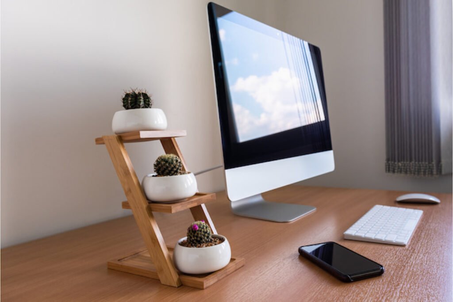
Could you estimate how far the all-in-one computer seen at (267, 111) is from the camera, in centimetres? 121.6 centimetres
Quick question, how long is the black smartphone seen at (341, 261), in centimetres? 14.3 centimetres
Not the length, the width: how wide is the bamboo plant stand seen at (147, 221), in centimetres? 20.3 centimetres
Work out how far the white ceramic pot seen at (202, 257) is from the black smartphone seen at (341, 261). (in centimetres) 23.4 centimetres
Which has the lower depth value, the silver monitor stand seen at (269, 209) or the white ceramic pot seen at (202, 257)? the white ceramic pot
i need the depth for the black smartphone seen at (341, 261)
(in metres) 0.854 metres
